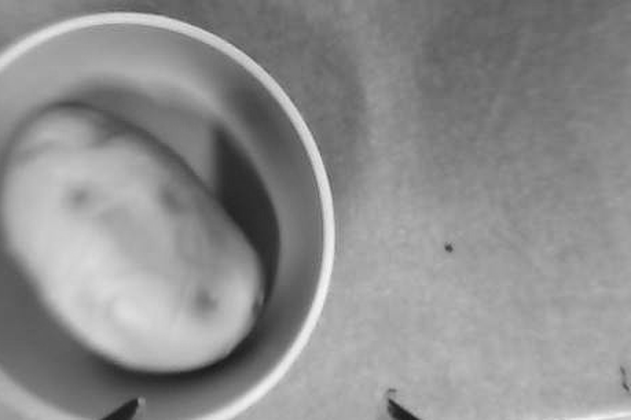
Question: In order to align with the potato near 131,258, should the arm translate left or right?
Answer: Aligning the TCP with the potato near 131,258 requires a shift to the left.

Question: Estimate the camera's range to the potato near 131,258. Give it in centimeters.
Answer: Relative to the camera, the potato near 131,258 sits at a depth of 17.6 cm.

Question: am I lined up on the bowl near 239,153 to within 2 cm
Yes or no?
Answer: no

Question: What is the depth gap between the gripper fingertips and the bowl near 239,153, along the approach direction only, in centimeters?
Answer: The axial distance from the jaws to the bowl near 239,153 is 10.7 cm.

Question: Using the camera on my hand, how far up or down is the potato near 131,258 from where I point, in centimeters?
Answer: The vertical component of the potato near 131,258's offset from the gripper axis, in the wrist image, is 1.8 cm up.

